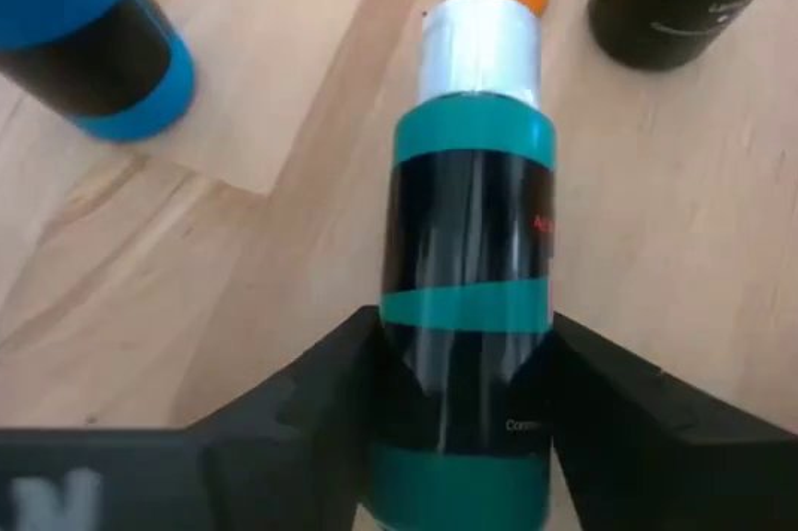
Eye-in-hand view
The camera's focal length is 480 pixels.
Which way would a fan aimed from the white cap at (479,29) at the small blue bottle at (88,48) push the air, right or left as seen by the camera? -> left
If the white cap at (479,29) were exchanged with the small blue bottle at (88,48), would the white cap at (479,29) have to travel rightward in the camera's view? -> no
